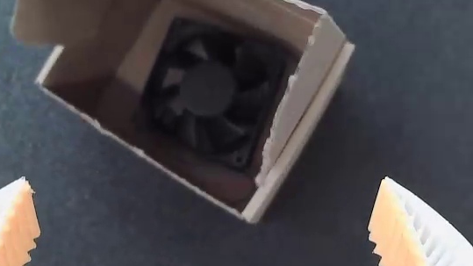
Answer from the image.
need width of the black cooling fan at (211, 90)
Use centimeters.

9.4cm

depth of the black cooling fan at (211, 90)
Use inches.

14.1in

